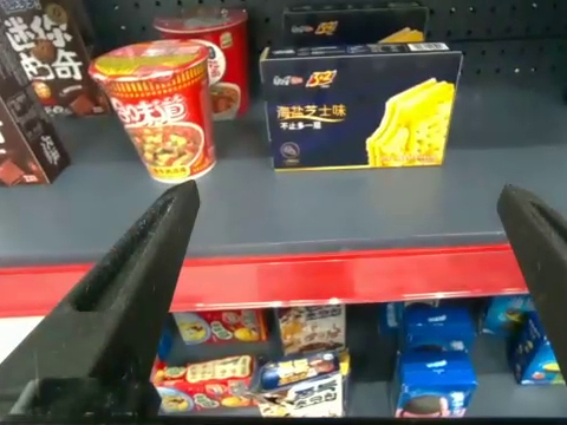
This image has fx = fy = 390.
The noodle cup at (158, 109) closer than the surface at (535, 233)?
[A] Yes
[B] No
B
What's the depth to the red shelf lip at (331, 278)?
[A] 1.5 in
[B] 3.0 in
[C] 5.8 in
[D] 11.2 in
D
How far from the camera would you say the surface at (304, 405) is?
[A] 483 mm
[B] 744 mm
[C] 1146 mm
A
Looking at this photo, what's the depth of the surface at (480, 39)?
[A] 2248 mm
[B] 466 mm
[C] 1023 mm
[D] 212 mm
B
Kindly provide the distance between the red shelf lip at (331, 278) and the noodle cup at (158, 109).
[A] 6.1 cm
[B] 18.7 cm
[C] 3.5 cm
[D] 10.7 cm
B
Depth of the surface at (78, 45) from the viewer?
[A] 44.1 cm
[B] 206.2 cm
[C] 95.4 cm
A
